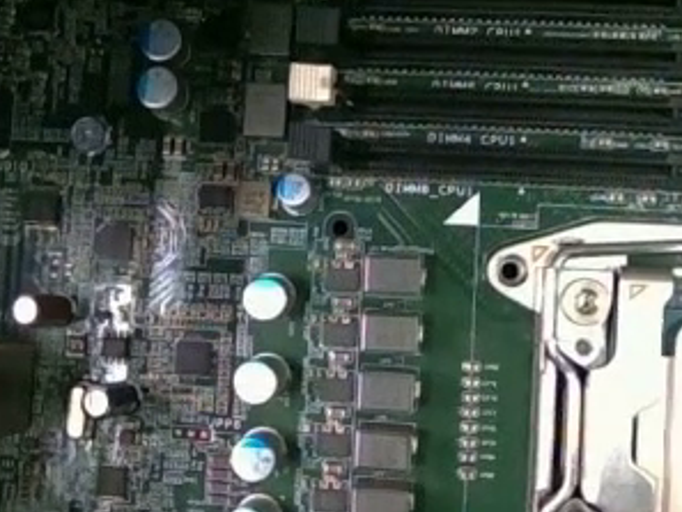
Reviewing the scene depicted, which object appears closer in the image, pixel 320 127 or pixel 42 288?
pixel 320 127

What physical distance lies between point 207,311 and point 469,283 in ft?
0.162

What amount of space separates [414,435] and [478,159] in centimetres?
5.2

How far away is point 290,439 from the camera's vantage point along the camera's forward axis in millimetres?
172

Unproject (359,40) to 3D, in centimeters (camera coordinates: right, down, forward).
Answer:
(0.4, -4.0, 17.0)

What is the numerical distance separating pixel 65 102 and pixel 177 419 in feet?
0.214

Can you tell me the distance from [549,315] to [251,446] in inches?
2.28

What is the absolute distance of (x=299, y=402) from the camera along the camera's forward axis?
0.172 meters

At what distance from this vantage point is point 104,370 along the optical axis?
0.177 meters

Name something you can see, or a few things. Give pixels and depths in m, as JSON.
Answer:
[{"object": "cpu cover", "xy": [589, 462], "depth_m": 0.160}]

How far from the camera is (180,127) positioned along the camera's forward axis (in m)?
0.176

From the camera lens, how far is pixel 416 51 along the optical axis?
0.169 metres

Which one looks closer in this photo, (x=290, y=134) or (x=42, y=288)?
(x=290, y=134)

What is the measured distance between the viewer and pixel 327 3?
0.157 meters

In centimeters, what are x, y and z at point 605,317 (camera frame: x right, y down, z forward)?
(4.7, 1.1, 16.0)

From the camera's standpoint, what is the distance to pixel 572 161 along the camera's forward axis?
0.544 feet

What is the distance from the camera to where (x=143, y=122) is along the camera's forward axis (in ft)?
0.581
